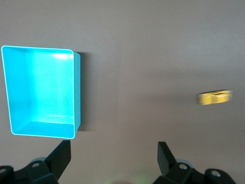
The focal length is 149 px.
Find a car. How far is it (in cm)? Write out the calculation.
Location: (215, 97)
Opposite edges: (198, 99), (232, 94)
Apparent size = √((232 - 198)² + (99 - 94)²) = 34 px
True size ≈ 13.9 cm
Distance from the camera = focal length · true size / apparent size = 149 · 13.9 / 34 = 60.9 cm
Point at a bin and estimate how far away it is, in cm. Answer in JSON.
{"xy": [77, 92], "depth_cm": 57.9}
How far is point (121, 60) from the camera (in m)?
0.583
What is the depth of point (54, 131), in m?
0.582
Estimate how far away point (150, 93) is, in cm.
60.9
